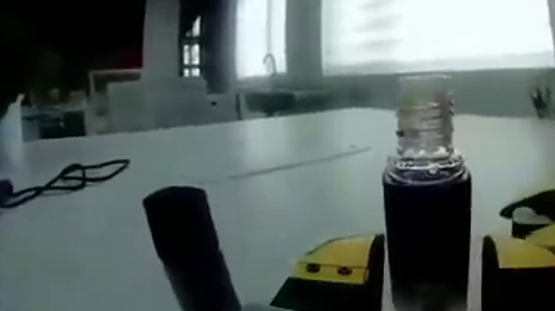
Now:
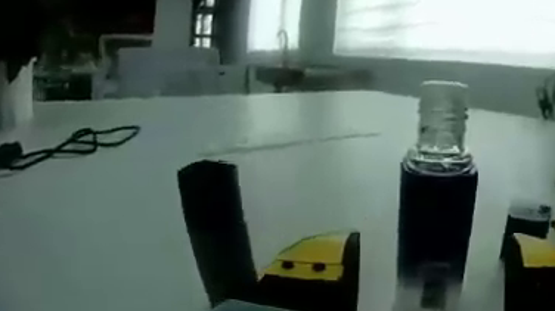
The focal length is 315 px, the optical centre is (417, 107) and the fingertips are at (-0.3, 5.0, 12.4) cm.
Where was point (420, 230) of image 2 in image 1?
[411, 248]
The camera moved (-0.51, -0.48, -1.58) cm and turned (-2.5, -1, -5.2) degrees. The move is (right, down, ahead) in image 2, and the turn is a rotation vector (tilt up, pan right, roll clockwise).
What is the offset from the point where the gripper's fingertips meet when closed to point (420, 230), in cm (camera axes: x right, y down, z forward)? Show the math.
In image 1: (411, 248)
Lens distortion: too large to triangulate
Estimated depth ≈ 11.2 cm
Right of the camera ≈ 0.1 cm
Down from the camera ≈ 4.6 cm
From the fingertips = (right, down, depth) - fingertips = (0.1, 4.6, 11.2) - (-0.3, 5.0, 12.4) = (0.4, -0.4, -1.2) cm
If I closed now, would that point be between the fingertips? yes
